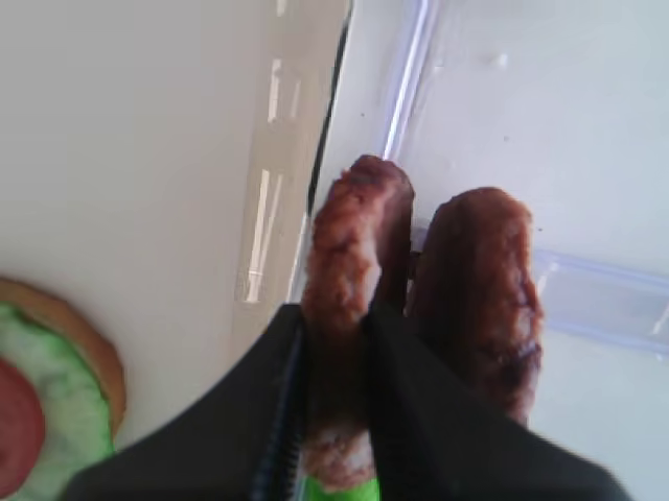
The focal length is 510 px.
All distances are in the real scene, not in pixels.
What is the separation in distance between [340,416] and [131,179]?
131 mm

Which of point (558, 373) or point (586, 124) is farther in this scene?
point (558, 373)

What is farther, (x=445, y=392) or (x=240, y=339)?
(x=240, y=339)

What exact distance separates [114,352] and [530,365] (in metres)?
0.18

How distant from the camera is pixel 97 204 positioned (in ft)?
0.66

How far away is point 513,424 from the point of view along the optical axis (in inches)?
2.79

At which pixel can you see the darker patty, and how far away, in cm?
(481, 291), 12.5 cm

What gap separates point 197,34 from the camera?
178mm

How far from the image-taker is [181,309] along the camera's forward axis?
216 mm

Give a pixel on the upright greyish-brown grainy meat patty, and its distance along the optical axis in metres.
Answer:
(345, 302), 0.107 metres

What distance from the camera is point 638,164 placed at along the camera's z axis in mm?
196

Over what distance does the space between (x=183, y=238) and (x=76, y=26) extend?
0.08 m

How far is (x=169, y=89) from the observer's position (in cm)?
18.5

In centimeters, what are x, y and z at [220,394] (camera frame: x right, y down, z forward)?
(-1.8, 2.5, 8.0)

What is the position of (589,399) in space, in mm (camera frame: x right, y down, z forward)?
(114, 75, 234)

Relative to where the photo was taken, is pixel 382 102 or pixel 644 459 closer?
pixel 382 102

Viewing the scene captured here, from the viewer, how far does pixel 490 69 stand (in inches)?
7.27

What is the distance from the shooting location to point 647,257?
209 mm

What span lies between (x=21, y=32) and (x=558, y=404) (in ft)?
0.86
